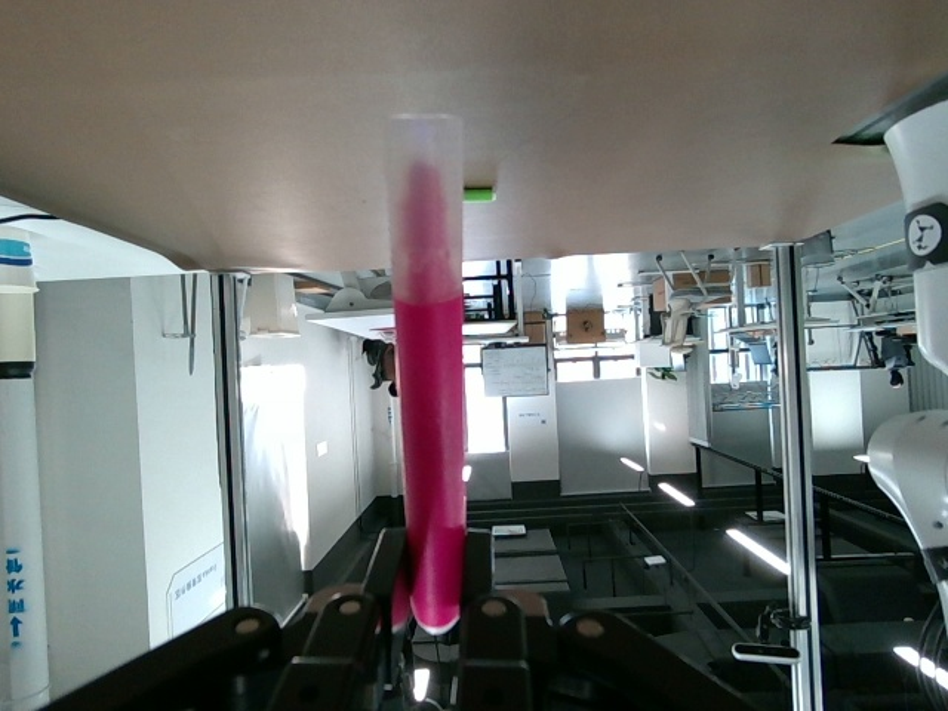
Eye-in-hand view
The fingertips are 0.278 m off the work surface.
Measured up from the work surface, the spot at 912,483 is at 0.348 m.
